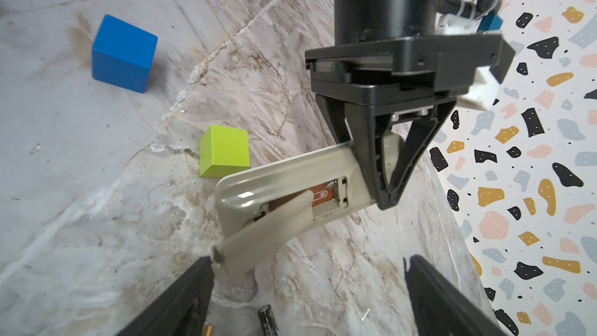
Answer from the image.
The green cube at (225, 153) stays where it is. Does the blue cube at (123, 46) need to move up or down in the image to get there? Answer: down
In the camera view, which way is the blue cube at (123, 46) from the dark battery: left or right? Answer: left
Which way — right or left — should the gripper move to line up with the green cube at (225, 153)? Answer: left
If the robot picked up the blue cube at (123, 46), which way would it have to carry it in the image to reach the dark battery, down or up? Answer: down
